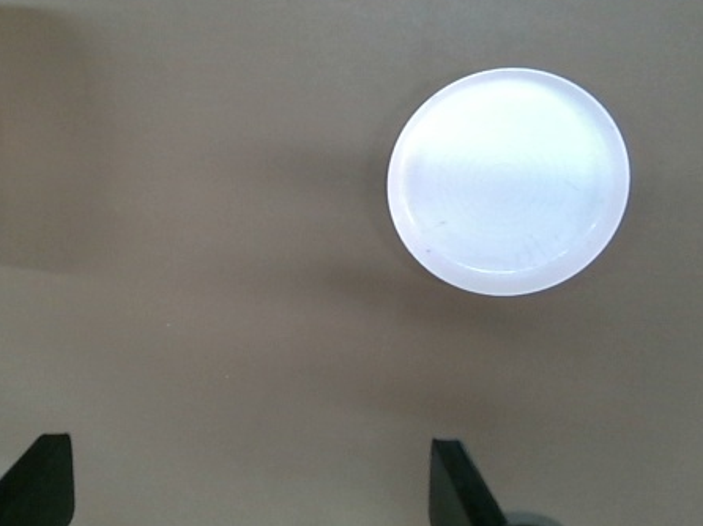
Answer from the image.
the white plate at <508, 174> width (real): 18.5 centimeters.
